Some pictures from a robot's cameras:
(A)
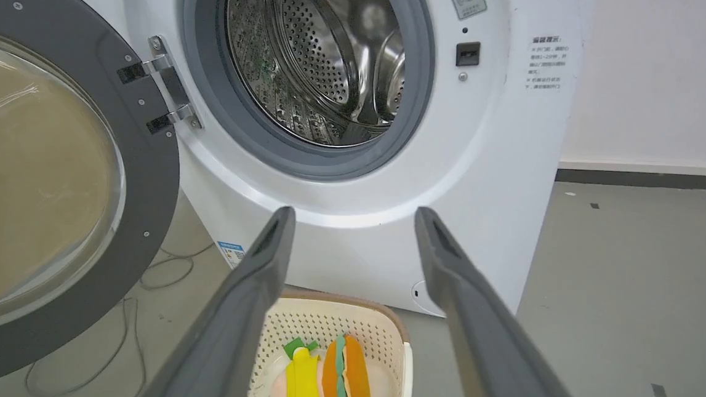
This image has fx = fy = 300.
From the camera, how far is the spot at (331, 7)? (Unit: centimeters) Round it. roughly 66 centimetres
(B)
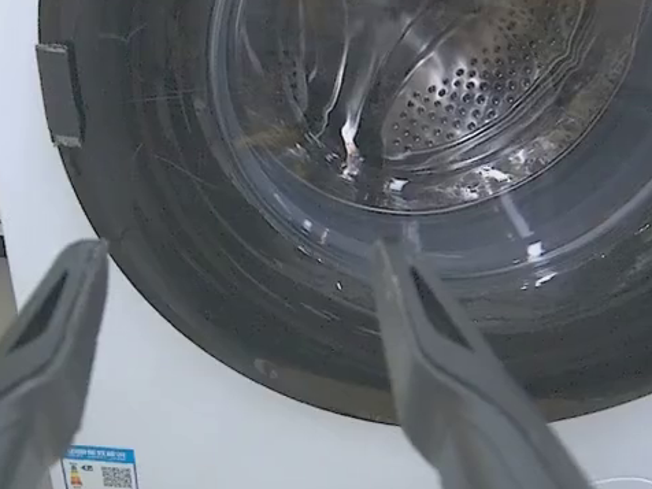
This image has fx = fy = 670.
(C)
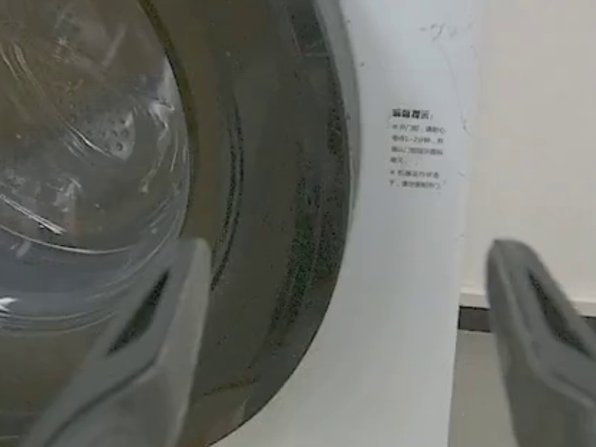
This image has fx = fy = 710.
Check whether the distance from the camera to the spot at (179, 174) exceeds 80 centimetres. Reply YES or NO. NO
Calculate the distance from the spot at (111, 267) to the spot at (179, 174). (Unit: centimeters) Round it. roughly 9 centimetres
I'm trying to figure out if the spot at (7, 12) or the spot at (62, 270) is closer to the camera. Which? the spot at (7, 12)
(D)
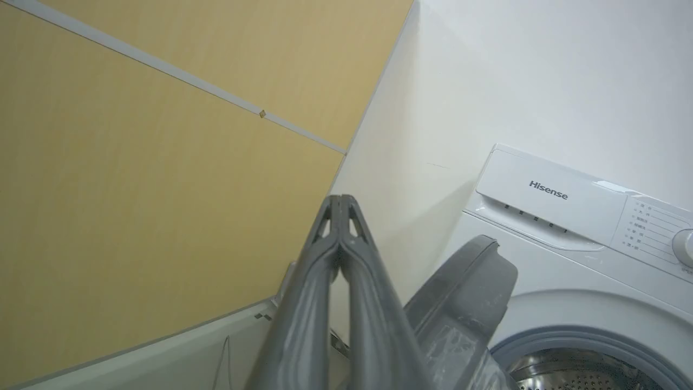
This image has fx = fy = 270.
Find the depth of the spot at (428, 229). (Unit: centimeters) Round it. roughly 100 centimetres
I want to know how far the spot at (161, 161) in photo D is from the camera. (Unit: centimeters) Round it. roughly 57 centimetres
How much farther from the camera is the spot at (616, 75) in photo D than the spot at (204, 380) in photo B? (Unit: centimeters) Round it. 24 centimetres
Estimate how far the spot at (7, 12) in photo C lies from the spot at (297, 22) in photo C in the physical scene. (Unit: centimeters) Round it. roughly 23 centimetres
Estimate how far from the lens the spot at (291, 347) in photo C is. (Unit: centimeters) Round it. roughly 40 centimetres
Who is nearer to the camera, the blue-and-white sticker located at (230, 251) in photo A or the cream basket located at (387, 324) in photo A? the cream basket
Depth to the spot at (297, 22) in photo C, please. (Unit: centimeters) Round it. roughly 33 centimetres
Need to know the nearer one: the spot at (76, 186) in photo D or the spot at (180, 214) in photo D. the spot at (76, 186) in photo D
